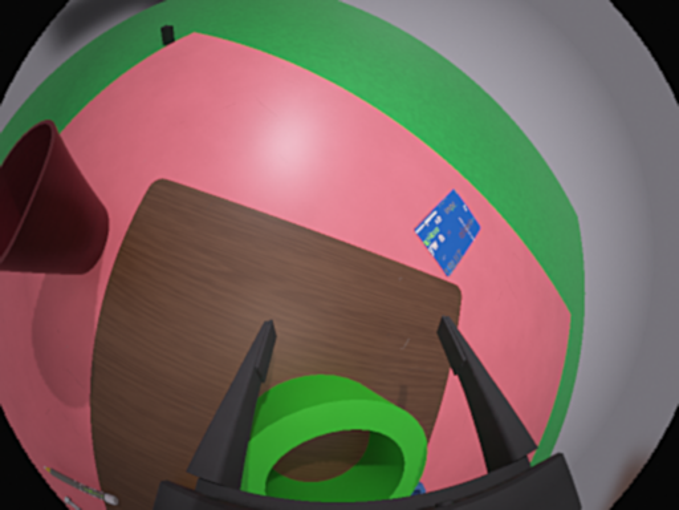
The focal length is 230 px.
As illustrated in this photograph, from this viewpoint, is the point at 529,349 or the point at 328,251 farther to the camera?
the point at 529,349

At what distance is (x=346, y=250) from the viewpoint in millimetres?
159

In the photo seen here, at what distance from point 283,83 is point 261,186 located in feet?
0.428

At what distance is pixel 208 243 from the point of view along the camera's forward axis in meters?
0.130

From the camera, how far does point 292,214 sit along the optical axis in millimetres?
155

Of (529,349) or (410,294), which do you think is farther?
(529,349)

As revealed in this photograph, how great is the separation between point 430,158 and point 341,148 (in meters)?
0.102

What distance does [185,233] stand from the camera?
0.414 ft

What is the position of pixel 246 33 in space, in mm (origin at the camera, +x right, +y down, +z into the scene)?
(-899, -2122, 1350)

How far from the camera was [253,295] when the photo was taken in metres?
0.133

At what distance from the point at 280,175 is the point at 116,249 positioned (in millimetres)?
135

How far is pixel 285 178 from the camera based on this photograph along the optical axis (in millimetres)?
160

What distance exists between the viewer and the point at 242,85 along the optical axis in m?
0.169

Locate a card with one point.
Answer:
(448, 231)

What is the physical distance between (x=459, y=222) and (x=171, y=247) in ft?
0.805

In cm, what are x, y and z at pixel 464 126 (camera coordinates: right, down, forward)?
(130.9, -133.7, 190.0)

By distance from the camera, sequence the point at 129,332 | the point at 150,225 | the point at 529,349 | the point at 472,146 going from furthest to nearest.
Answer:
the point at 472,146 → the point at 529,349 → the point at 150,225 → the point at 129,332

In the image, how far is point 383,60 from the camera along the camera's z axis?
1.801m
